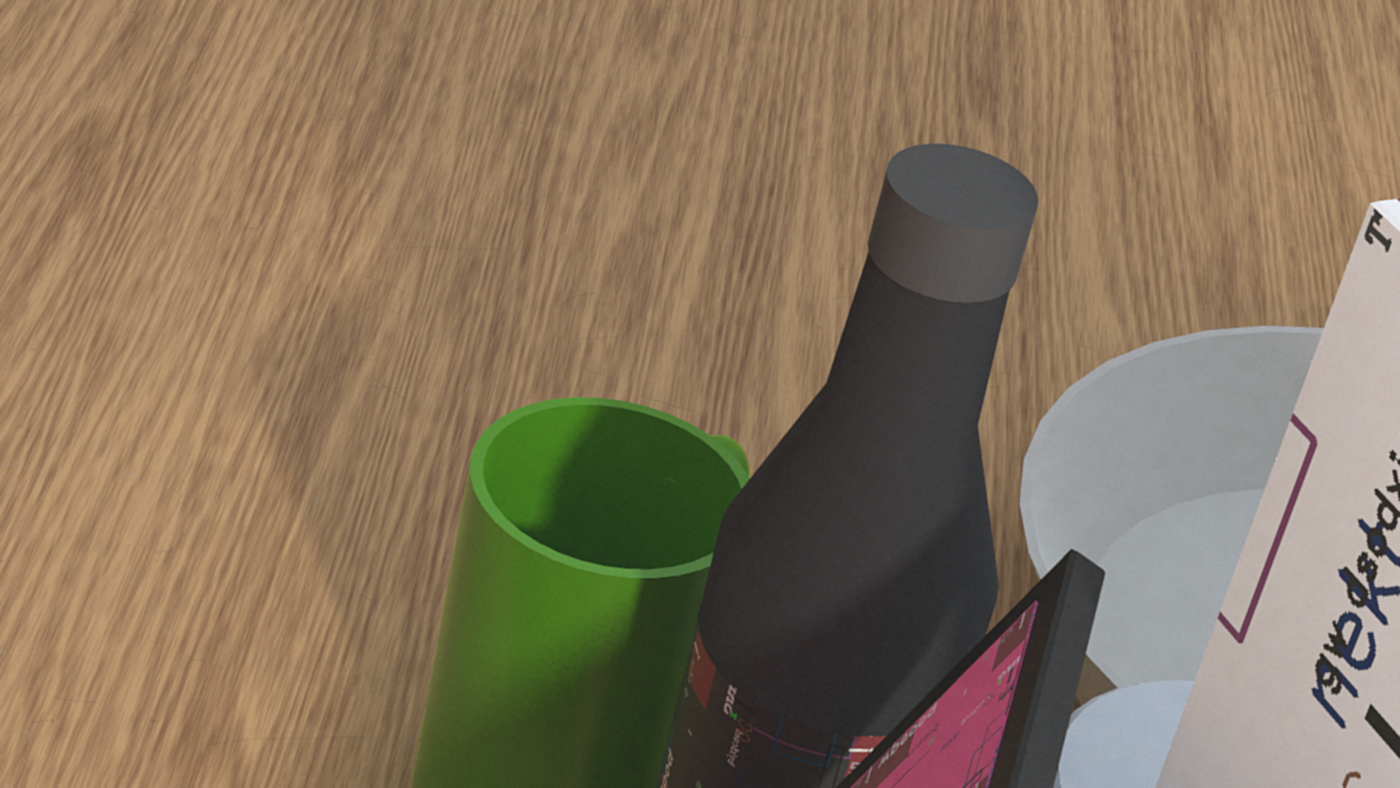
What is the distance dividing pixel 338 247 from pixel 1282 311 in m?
0.313

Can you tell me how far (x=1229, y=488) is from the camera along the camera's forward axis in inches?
36.95

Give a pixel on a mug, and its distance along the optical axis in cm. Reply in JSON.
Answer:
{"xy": [559, 625], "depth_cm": 70.6}

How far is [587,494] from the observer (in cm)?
76.3

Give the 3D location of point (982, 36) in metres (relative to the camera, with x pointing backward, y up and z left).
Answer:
(-1.154, 0.132, -0.104)

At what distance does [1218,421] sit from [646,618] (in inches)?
11.29

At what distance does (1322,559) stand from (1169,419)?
0.432 metres

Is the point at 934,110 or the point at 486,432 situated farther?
the point at 934,110

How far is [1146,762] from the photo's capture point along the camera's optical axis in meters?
0.681

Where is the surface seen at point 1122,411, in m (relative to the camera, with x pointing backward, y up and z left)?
(-0.910, -0.005, -0.123)

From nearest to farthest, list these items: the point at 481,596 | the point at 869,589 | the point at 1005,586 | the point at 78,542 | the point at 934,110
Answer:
the point at 869,589
the point at 481,596
the point at 78,542
the point at 1005,586
the point at 934,110

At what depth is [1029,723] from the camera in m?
0.537

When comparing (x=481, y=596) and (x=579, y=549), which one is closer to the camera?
(x=481, y=596)

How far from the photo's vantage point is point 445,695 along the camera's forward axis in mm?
741

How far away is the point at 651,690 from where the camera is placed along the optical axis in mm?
720

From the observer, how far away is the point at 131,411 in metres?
0.877

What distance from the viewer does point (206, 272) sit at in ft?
3.080

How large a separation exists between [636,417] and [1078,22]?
0.479 meters
